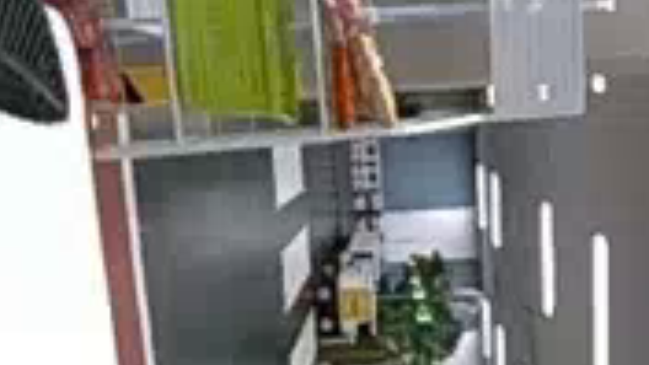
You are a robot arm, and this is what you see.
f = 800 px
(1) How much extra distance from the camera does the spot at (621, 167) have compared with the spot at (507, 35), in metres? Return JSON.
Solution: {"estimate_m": 4.14}
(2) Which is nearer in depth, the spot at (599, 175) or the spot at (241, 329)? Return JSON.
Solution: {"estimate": "spot at (241, 329)"}
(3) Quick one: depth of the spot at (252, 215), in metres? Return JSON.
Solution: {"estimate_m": 5.69}
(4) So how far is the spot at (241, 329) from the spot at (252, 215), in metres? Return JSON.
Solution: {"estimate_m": 0.97}
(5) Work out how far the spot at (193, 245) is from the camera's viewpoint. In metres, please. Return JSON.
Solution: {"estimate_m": 4.08}
